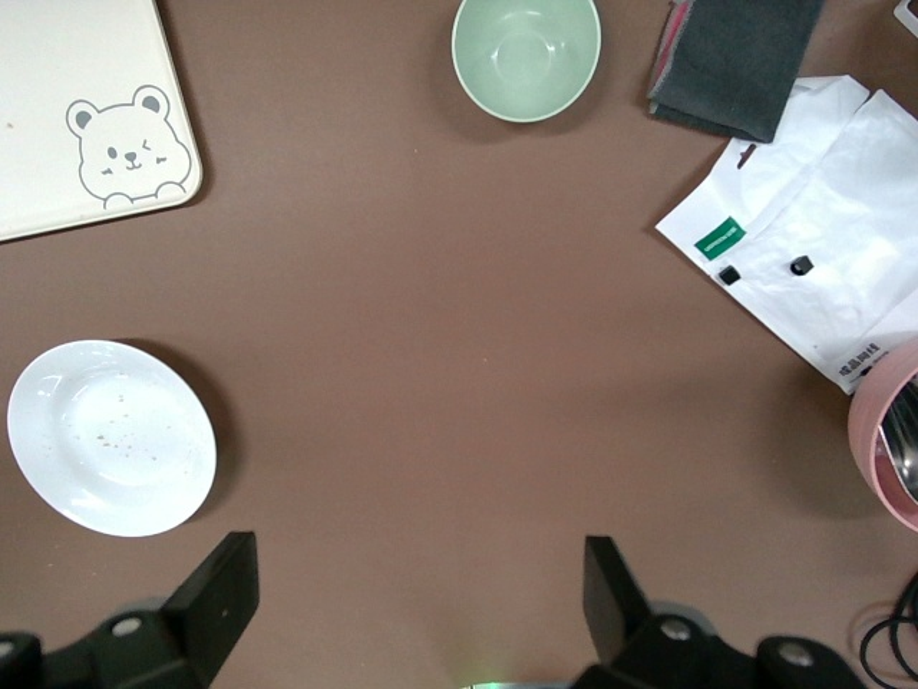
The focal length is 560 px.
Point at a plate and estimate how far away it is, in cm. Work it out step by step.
Position in the image: (112, 444)
Edge pixels: (35, 361), (189, 515)
Apparent span = sqrt((189 - 35)^2 + (515 - 361)^2) = 218 px
True span: about 22.2 cm
Depth = focal length * true span / apparent span = 560 * 22.2 / 218 = 57.0 cm
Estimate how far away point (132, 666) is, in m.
0.094
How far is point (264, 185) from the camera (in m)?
0.539
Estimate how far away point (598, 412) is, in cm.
57.7
